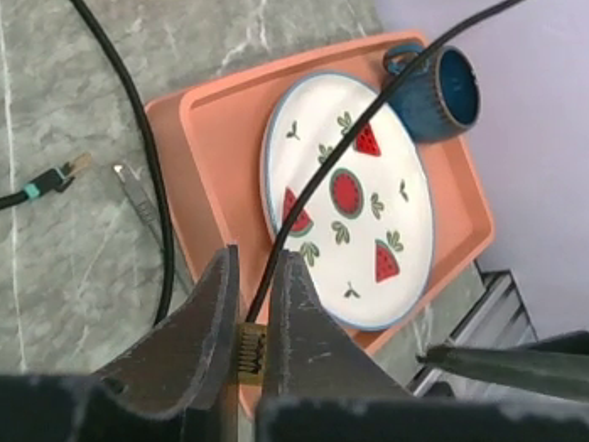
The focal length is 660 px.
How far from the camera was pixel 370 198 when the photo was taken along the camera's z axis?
1.806 feet

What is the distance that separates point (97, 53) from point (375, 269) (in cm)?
26.9

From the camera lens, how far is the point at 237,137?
46.8 cm

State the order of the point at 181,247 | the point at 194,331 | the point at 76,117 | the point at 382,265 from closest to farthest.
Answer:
the point at 194,331
the point at 76,117
the point at 181,247
the point at 382,265

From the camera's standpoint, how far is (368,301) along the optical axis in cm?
51.8

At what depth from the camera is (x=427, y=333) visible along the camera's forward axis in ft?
2.048

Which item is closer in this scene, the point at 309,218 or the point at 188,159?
the point at 188,159

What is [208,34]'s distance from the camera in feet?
1.598

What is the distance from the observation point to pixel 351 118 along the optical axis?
0.549m

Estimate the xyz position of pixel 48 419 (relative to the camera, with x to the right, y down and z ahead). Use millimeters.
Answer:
(-12, 10, 33)

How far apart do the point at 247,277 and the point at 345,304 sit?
0.383 metres

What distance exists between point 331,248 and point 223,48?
0.173m

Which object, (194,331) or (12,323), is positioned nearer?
(194,331)

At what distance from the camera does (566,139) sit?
644mm

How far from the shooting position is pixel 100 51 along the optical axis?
1.370ft

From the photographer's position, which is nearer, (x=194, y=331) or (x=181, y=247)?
(x=194, y=331)

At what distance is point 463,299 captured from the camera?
68.0 centimetres

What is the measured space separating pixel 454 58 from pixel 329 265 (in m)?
0.238

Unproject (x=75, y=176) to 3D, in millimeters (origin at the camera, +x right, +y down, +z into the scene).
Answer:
(-129, -27, 387)

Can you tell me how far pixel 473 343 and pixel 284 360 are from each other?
624mm

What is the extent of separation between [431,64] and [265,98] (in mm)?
159

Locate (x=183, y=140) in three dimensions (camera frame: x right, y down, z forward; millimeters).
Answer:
(-69, -50, 410)

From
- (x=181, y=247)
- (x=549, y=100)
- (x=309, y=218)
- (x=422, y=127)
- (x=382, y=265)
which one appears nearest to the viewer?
(x=181, y=247)
